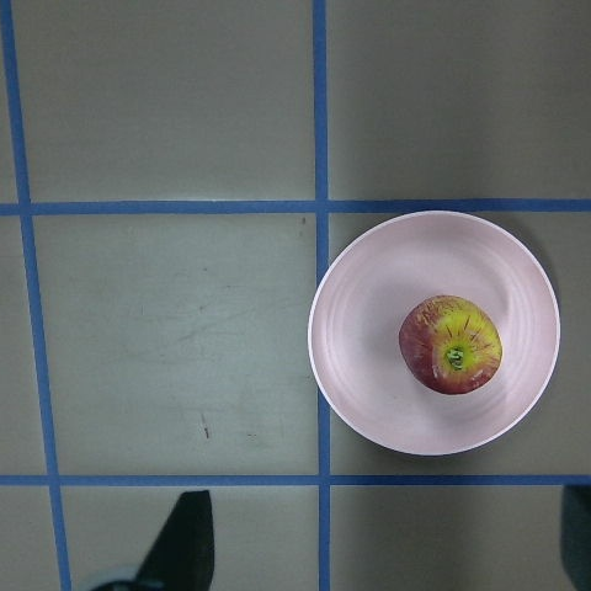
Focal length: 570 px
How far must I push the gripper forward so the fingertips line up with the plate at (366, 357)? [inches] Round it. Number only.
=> 12
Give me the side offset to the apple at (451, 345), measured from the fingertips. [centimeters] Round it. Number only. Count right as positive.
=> 7
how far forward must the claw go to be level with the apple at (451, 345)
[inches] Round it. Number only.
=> 10
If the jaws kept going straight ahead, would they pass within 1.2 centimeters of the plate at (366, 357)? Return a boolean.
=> false
